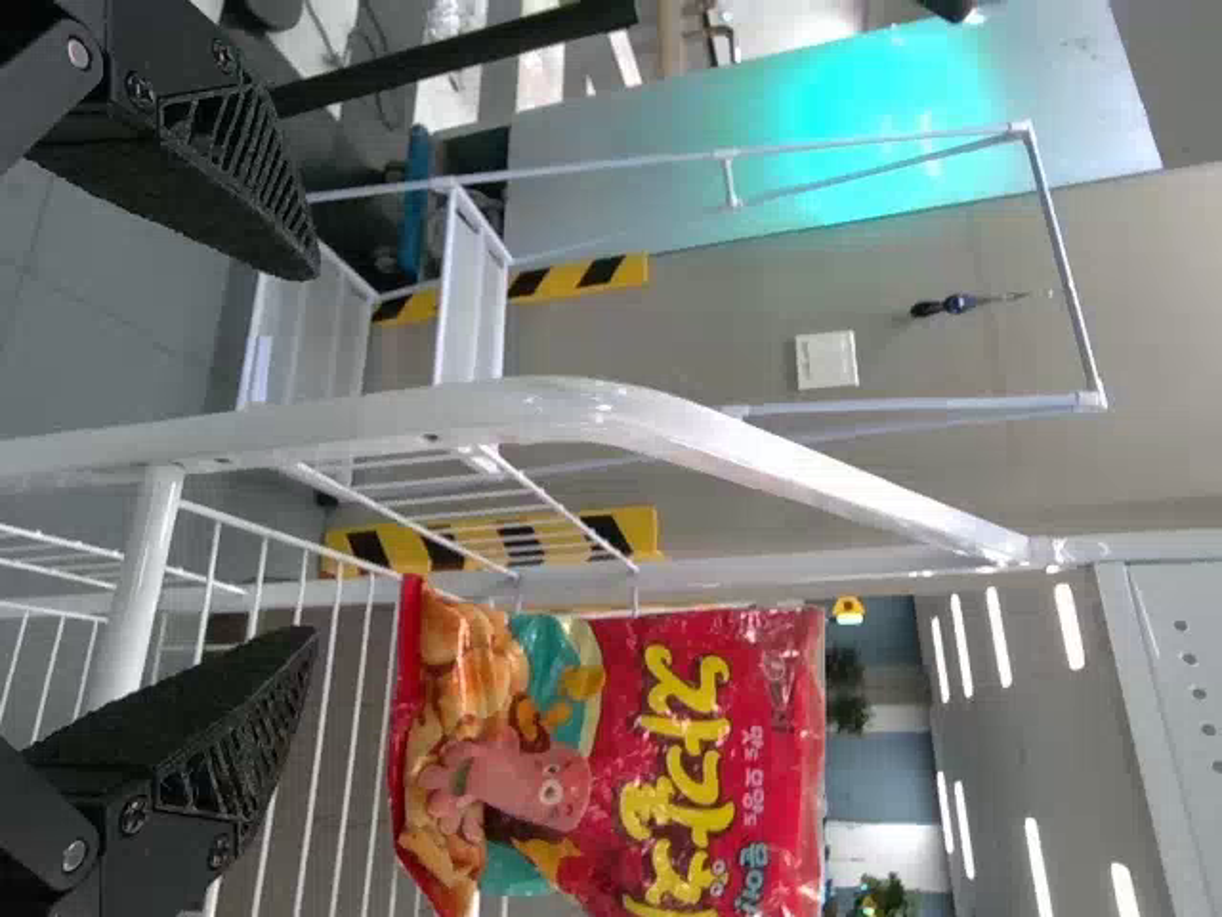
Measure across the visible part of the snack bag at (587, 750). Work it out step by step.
Actual size ~ 21.1 cm
Edges: (390, 745), (821, 757)
Size in pixels = sqrt((821 - 390)**2 + (757 - 745)**2) = 431 px
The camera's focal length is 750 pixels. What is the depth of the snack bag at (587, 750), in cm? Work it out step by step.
Distance = focal length * actual size / size in pixels = 750 * 21.1 / 431 = 36.7 cm
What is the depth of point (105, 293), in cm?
127.5
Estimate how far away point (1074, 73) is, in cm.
166.9
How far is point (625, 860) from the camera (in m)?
0.327
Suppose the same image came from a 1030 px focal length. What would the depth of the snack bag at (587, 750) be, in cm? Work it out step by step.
Distance = focal length * actual size / size in pixels = 1030 * 21.1 / 431 = 50.4 cm
